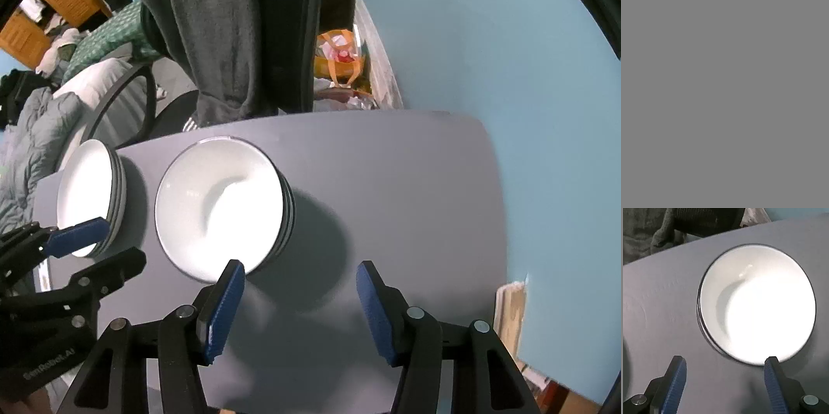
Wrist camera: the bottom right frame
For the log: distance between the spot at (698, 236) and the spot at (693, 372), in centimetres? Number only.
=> 30.2
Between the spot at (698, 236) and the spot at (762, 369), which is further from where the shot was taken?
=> spot at (698, 236)
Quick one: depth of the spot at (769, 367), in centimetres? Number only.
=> 10.3
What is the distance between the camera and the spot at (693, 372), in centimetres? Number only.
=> 23.2
